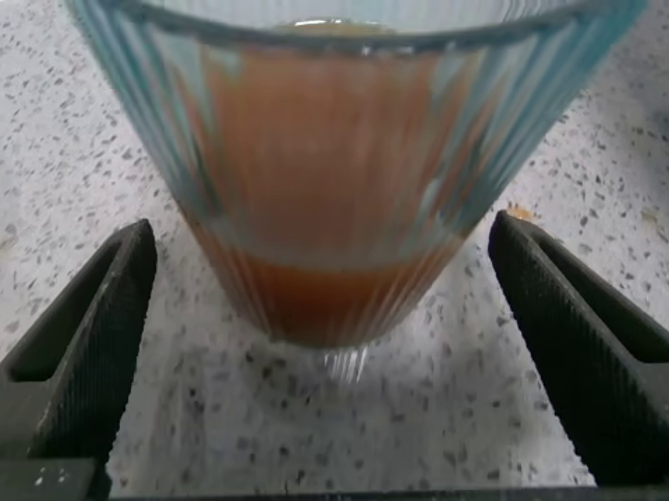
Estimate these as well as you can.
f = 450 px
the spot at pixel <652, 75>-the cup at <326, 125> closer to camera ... The cup at <326, 125>.
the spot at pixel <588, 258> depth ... 6.1in.
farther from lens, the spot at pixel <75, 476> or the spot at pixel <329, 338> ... The spot at pixel <329, 338>.
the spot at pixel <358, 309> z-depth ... 4.1in.
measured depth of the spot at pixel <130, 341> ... 3.9in.
